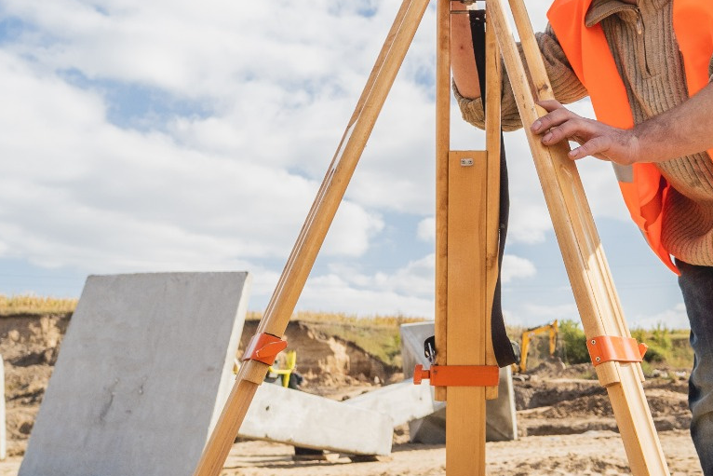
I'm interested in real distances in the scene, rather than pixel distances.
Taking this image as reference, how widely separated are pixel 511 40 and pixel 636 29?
55 centimetres

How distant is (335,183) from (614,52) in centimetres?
102

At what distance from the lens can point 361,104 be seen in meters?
2.09

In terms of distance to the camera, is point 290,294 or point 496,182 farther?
point 496,182

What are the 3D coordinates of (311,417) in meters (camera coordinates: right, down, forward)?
(-0.31, 1.21, 5.84)

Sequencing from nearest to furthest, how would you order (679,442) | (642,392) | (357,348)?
(642,392) → (679,442) → (357,348)

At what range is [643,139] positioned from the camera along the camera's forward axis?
187 cm

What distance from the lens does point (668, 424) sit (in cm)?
961

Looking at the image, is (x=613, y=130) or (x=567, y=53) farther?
(x=567, y=53)

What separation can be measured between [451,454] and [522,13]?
1245mm

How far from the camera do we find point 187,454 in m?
4.50

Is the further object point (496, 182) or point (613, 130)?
point (496, 182)

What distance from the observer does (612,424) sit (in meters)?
9.47

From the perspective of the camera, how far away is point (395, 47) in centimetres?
211

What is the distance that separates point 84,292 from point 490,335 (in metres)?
3.69

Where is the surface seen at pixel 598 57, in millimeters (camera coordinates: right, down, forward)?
(721, -539, 2431)

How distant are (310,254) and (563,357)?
20.8 metres

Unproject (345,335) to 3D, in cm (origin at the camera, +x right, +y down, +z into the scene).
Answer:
(-28, 244, 2155)

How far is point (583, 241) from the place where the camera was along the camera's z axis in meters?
1.81

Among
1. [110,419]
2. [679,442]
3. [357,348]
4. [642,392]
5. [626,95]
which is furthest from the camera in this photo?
[357,348]

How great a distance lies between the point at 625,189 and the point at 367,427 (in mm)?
4330

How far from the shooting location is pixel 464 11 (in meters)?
2.49

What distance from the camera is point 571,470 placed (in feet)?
17.7
